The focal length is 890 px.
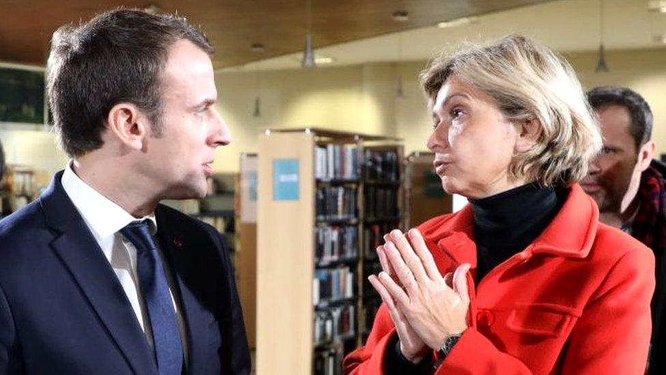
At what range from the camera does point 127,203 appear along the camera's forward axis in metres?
1.70

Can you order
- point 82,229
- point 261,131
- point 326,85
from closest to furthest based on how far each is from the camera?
point 82,229, point 261,131, point 326,85

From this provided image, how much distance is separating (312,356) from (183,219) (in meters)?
6.10

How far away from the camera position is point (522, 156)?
6.26ft

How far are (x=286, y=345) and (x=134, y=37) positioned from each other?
6407mm

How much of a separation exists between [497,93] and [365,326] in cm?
749

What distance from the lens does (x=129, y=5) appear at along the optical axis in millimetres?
9789

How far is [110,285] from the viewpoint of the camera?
5.25ft

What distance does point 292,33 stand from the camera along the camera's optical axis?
449 inches

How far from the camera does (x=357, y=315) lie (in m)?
9.10

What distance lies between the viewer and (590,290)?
178 centimetres

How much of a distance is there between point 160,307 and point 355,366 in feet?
2.08

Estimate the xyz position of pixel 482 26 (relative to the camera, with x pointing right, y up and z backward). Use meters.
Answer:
(2.26, 2.41, -13.34)

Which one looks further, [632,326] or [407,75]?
[407,75]

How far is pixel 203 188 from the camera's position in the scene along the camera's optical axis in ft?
5.68

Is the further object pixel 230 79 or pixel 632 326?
pixel 230 79

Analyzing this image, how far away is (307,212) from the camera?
779 centimetres

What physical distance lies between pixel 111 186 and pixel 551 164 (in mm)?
931

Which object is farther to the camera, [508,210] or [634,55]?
[634,55]

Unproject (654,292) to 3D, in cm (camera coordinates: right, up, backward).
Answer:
(95, -31, -261)

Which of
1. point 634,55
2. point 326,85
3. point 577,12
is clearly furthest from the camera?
point 326,85

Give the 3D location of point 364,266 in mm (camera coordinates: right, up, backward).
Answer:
(331, -825, -9227)

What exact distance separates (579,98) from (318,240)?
249 inches
